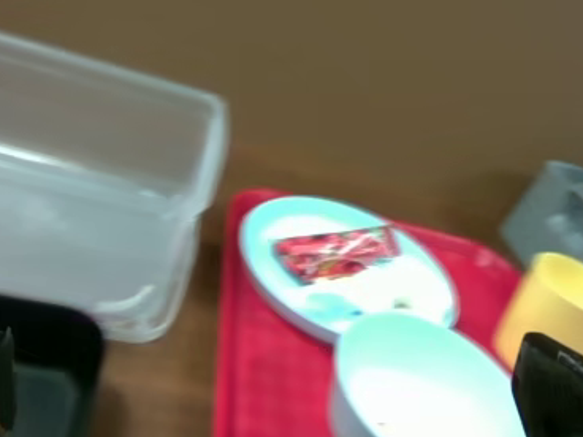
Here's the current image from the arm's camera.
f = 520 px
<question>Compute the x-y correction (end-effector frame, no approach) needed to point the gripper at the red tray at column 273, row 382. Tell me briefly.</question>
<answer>0.1 inches right and 7.2 inches down.</answer>
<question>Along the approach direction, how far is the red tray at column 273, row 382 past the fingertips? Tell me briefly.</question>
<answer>About 6.3 inches, forward only.</answer>
